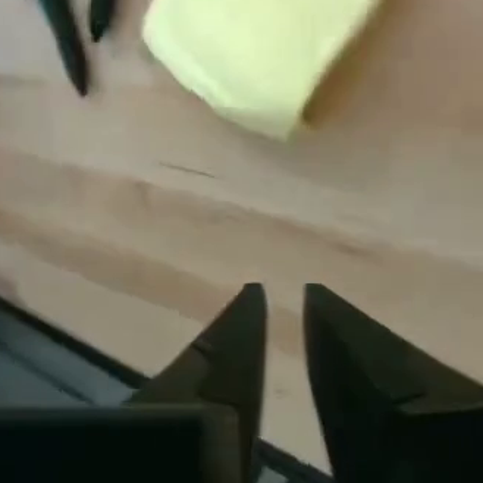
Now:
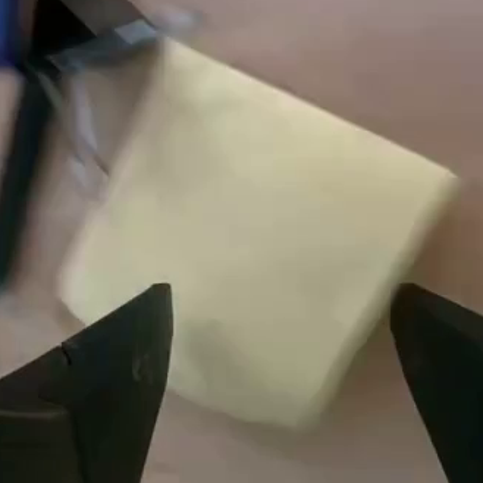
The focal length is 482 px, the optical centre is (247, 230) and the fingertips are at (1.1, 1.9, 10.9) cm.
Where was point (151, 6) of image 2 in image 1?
out of view
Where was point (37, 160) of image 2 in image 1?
out of view
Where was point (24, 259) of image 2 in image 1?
[120, 6]
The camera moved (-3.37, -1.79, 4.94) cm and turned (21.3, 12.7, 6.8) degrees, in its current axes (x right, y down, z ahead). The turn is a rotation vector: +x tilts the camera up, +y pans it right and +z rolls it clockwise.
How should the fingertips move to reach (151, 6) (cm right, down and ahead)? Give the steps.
Same point in image 1: out of view, so can't triangulate
Depth by eye ≈ 12.6 cm
Right of the camera = (x − centre x) × depth ÷ focal length = (151 − 247) × 12.6 ÷ 482 = -2.5 cm
Down from the camera = (y − centre y) × depth ÷ focal length = (6 − 230) × 12.6 ÷ 482 = -5.9 cm
Offset = (right, down, depth) − fingertips = (-2.5, -5.9, 12.6) − (1.1, 1.9, 10.9) = (-3.6, -7.8, 1.7) cm
Between the fingers? no
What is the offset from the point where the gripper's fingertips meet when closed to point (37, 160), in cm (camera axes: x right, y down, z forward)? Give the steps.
Same point in image 1: out of view, so can't triangulate
Depth by eye ≈ 14.5 cm
Right of the camera = (x − centre x) × depth ÷ focal length = (37 − 247) × 14.5 ÷ 482 = -6.3 cm
Down from the camera = (y − centre y) × depth ÷ focal length = (160 − 230) × 14.5 ÷ 482 = -2.1 cm
Offset = (right, down, depth) − fingertips = (-6.3, -2.1, 14.5) − (1.1, 1.9, 10.9) = (-7.4, -4.0, 3.6) cm
Between the fingers? no
